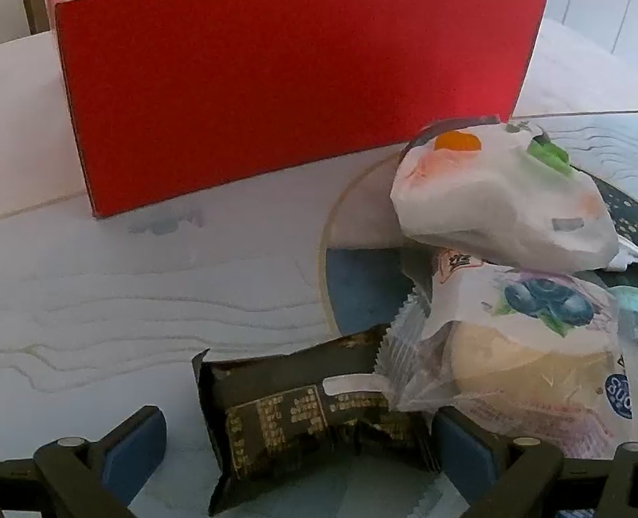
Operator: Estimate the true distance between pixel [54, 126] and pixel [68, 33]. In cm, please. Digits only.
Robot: 14.7
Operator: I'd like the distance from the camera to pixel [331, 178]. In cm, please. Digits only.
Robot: 26.0
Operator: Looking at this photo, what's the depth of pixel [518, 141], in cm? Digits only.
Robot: 16.6
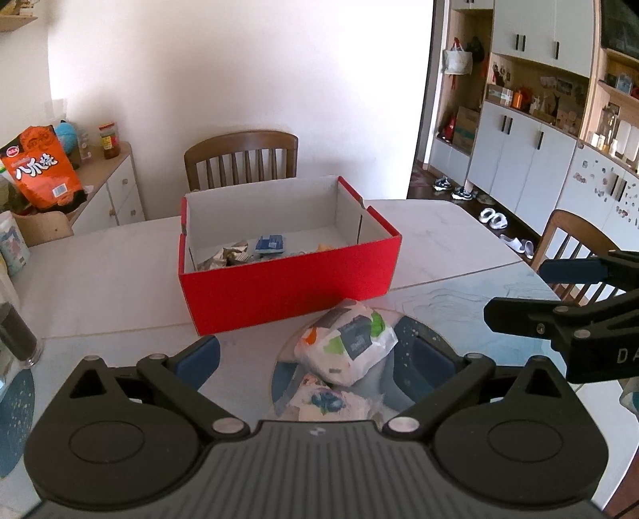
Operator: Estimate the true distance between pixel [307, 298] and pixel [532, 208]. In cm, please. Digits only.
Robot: 220.6
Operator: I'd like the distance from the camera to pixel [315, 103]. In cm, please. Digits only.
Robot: 107.9
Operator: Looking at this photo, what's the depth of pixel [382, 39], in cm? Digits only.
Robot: 94.0
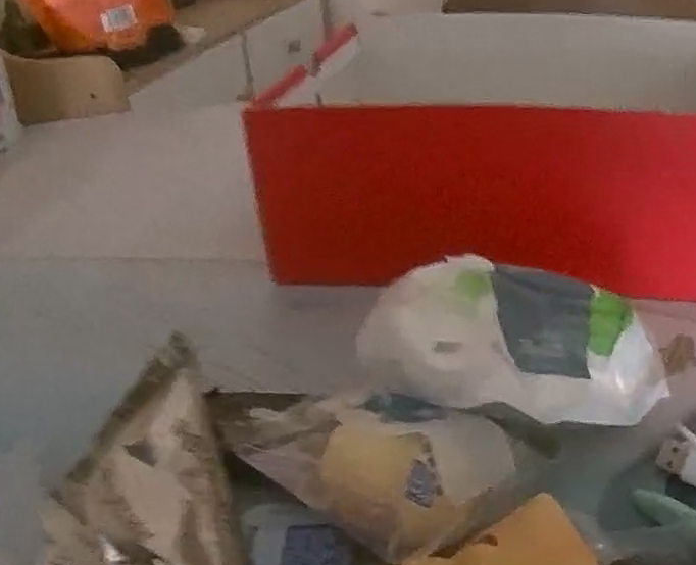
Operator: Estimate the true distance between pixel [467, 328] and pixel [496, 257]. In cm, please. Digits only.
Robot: 13.9
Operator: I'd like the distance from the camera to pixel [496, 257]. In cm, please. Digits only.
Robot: 39.1
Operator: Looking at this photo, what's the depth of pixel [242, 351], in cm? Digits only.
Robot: 39.3
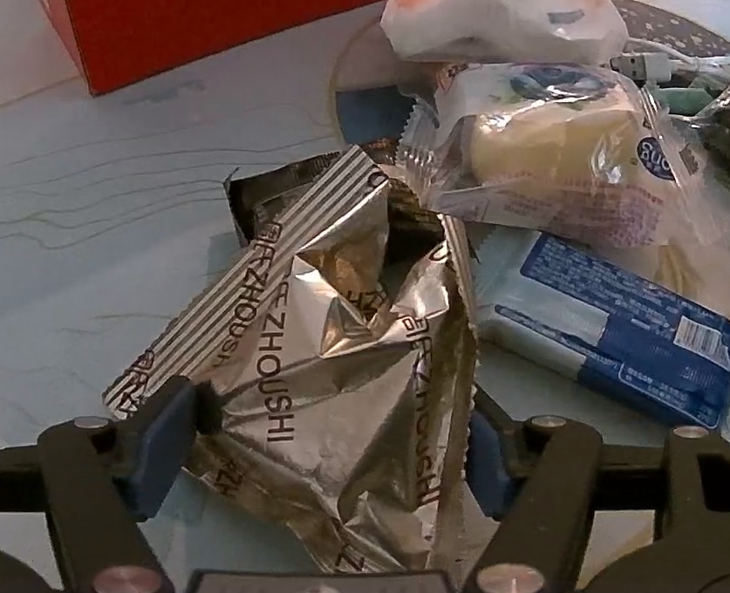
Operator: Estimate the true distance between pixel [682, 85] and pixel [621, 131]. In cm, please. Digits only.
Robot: 12.9
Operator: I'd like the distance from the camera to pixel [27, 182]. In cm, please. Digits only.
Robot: 23.2
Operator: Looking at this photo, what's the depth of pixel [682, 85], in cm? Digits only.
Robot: 27.4
